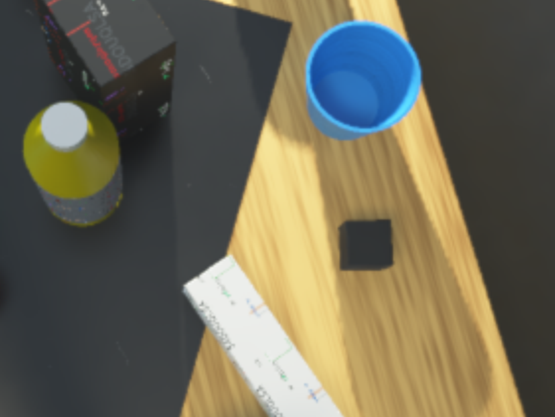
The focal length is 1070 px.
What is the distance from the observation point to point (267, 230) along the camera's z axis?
903 millimetres

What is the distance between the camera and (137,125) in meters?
0.880

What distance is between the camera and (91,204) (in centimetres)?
79.9

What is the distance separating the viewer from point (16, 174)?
2.900 ft

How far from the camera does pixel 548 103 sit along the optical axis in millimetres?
927

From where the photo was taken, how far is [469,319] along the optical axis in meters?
0.911

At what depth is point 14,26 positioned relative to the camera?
90.6cm
